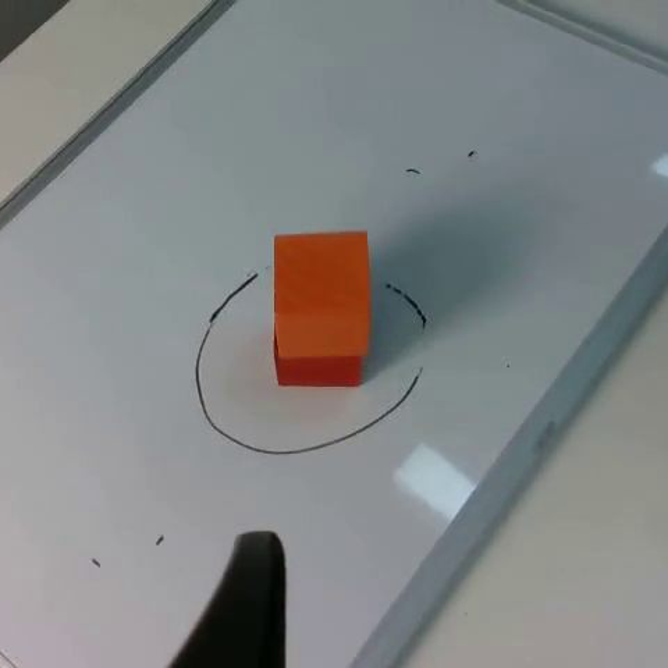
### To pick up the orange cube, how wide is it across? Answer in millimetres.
49

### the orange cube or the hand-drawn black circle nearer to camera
orange cube

